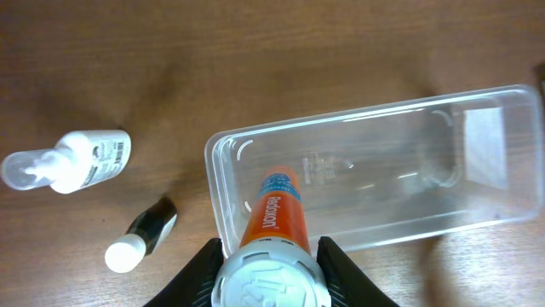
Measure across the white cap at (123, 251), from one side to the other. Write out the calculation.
True span ≈ 2.8 cm
Opposite edges: (114, 242), (136, 264)
Span in pixels = √((136 − 114)² + (264 − 242)²) = 31 px
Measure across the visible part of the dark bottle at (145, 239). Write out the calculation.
True span ≈ 3.6 cm
Opposite edges: (130, 225), (156, 249)
Span in pixels = √((156 − 130)² + (249 − 225)²) = 35 px
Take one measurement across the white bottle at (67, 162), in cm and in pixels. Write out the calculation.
True span ≈ 4.9 cm
Opposite edges: (59, 140), (77, 189)
Span in pixels = √((77 − 59)² + (189 − 140)²) = 52 px
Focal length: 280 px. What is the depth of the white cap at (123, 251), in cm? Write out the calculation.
Depth = focal length × true span / span in pixels = 280 × 2.8 / 31 = 25.3 cm
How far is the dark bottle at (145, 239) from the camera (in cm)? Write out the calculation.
Depth = focal length × true span / span in pixels = 280 × 3.6 / 35 = 28.8 cm
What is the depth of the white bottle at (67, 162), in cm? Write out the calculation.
Depth = focal length × true span / span in pixels = 280 × 4.9 / 52 = 26.4 cm
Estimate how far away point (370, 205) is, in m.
0.37
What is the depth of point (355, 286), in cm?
6.2
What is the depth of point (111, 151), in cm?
30.2
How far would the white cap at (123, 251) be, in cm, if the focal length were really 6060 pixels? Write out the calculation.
Depth = focal length × true span / span in pixels = 6060 × 2.8 / 31 = 547.4 cm
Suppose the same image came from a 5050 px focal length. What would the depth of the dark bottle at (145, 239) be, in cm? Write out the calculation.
Depth = focal length × true span / span in pixels = 5050 × 3.6 / 35 = 519.4 cm
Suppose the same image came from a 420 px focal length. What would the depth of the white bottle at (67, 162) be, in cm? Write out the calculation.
Depth = focal length × true span / span in pixels = 420 × 4.9 / 52 = 39.6 cm
